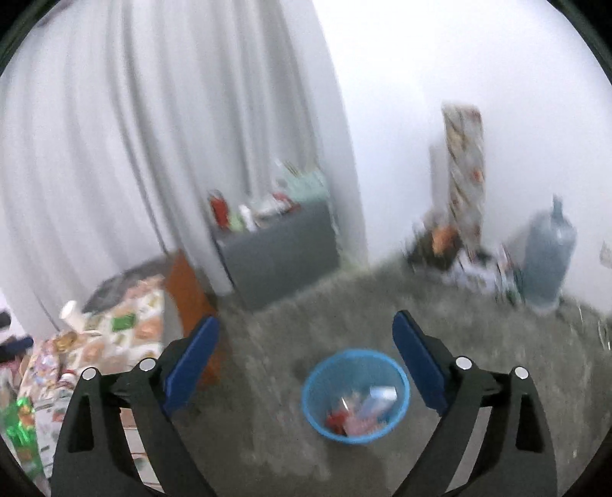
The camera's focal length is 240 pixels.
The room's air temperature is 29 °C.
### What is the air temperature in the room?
The air temperature in the room is 29 °C.

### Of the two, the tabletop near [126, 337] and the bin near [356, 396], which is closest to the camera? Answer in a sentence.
It looks like the tabletop is nearer.

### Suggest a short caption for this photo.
Gripper facing a blue tub on the floor

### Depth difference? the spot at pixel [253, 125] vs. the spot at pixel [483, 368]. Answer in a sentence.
That's about 58.6 cm.

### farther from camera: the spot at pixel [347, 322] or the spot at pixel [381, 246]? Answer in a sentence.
It would be the spot at pixel [381, 246].

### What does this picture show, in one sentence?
A gripper's two dark fingers with blue pads reach into a room with a grey floor, a round blue tub holding a few items, a cluttered table on the left, pale curtains and a large bluish bottle by the white wall.

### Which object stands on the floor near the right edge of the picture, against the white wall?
It is a large, bluish, translucent bottle with a narrow neck.

